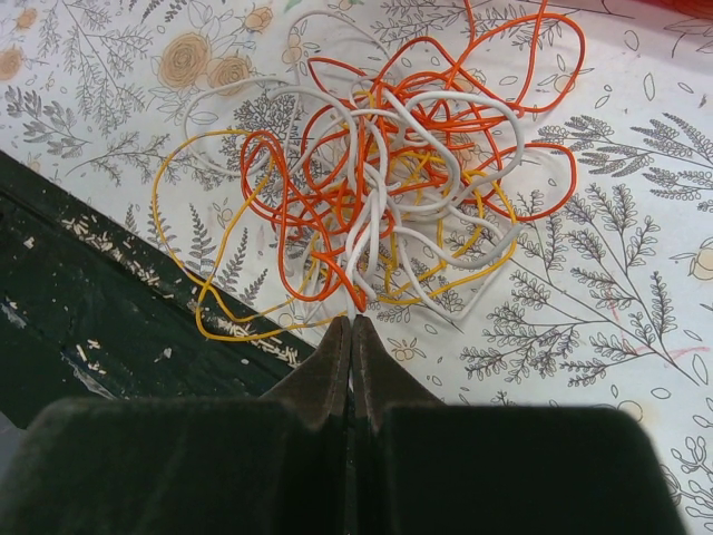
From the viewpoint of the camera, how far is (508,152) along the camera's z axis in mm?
206

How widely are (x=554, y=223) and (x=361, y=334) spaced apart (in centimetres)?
12.0

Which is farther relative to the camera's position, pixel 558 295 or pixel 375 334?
pixel 558 295

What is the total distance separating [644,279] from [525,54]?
0.120m

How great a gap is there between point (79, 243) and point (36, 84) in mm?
138

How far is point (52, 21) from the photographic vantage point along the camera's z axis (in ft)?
1.097

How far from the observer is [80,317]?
28.0cm

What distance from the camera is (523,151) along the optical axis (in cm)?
18.6

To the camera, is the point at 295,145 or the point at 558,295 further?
the point at 295,145

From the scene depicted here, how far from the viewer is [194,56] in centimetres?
28.2

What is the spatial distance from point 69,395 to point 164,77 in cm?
21.1

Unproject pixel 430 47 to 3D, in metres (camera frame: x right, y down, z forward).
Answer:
(0.039, -0.119, 0.229)

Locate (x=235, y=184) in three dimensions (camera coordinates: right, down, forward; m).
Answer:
(-0.070, -0.051, 0.254)

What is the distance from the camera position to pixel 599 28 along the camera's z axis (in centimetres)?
20.3

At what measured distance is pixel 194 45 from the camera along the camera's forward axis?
0.283m

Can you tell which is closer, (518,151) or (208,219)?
(518,151)

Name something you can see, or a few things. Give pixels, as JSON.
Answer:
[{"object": "cables", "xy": [389, 191]}]

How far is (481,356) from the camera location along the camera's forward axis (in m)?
0.196
